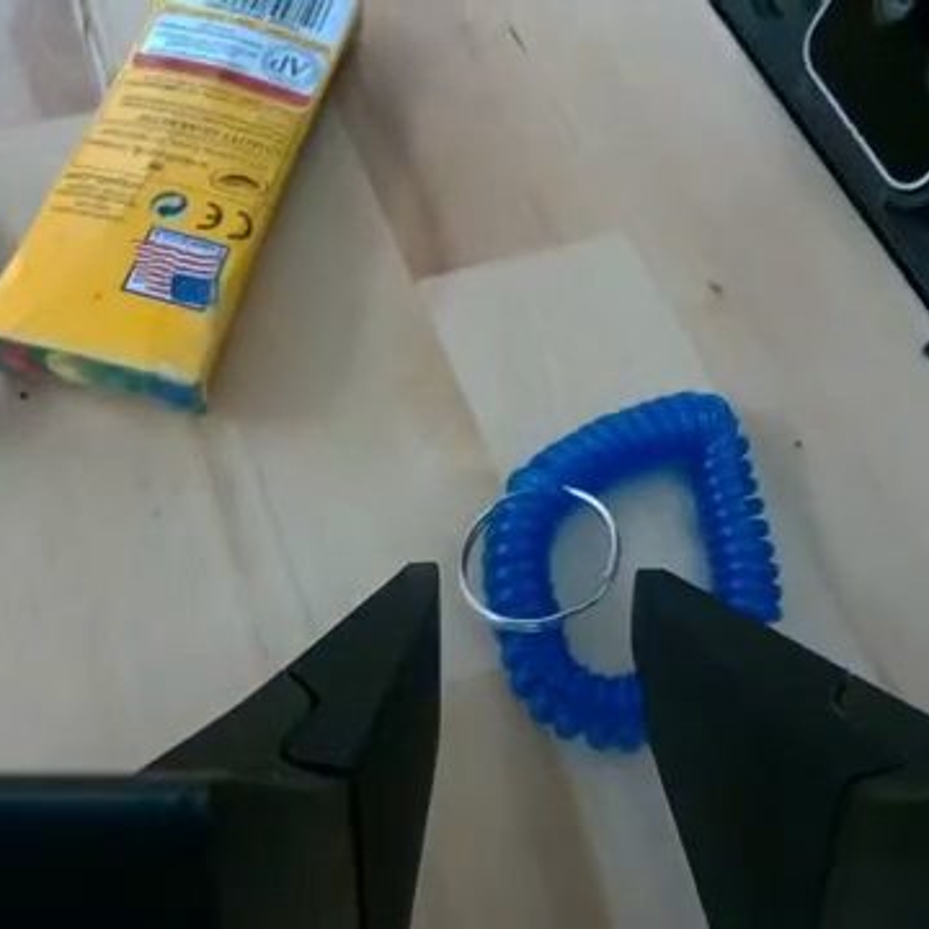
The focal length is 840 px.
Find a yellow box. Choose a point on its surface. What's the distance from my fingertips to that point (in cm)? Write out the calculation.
Where the fingertips would meet: at (537, 616), depth ≈ 11.0 cm
Yellow box: at (187, 192), depth ≈ 13.8 cm
Forward = object depth − fingertip depth = 13.8 − 11.0 = 2.8 cm
Right of the fingertips ≈ -5.5 cm
Down from the fingertips ≈ -6.5 cm
Straight-line distance = √(forward² + right² + down²) = √(2.8² + (-5.5)² + (-6.5)²) = 9.0 cm
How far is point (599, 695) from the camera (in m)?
0.118
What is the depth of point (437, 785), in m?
0.117
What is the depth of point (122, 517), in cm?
12.8
